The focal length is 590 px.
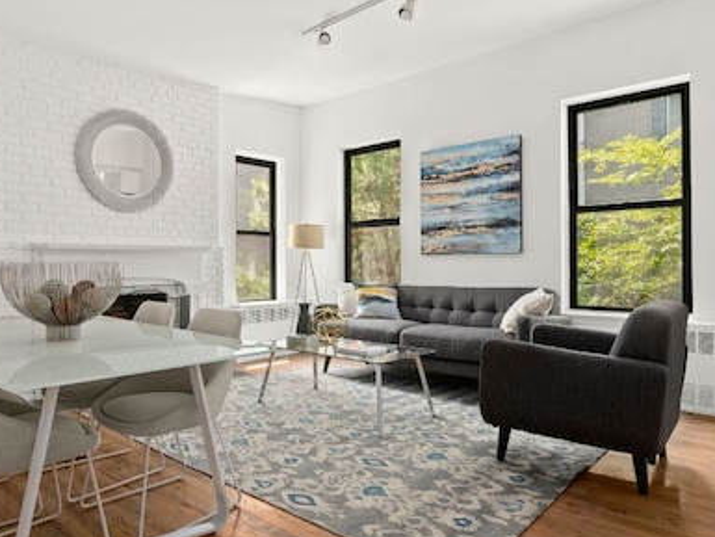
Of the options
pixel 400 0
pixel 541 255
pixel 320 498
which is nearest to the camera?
pixel 320 498

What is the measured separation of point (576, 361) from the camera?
276 cm

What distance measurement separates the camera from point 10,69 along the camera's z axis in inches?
175

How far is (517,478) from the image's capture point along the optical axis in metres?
2.81

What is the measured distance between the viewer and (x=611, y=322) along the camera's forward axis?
4.45 metres

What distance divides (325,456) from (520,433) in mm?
1161

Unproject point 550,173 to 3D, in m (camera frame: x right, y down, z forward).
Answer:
(1.56, -0.77, 4.87)

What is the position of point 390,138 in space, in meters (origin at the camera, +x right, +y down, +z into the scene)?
(0.33, -1.33, 6.04)

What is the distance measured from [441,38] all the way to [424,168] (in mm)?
1251

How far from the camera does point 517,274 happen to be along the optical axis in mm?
5067

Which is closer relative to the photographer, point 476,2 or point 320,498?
point 320,498

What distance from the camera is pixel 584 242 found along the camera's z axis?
483cm

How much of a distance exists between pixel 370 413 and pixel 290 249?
320 centimetres

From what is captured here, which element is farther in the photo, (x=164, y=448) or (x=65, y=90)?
(x=65, y=90)

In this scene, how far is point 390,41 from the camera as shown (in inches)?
193

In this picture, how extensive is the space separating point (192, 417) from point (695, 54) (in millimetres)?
4022

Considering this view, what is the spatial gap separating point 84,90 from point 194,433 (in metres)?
3.12

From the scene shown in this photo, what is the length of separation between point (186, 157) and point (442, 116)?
248 cm

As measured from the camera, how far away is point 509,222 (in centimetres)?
510

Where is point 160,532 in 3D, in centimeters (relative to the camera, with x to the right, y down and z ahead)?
(-77, 102, 227)

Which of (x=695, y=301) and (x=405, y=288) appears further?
(x=405, y=288)

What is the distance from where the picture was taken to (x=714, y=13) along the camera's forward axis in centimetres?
403

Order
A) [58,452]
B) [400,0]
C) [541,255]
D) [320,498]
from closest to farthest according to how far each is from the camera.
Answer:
[58,452], [320,498], [400,0], [541,255]
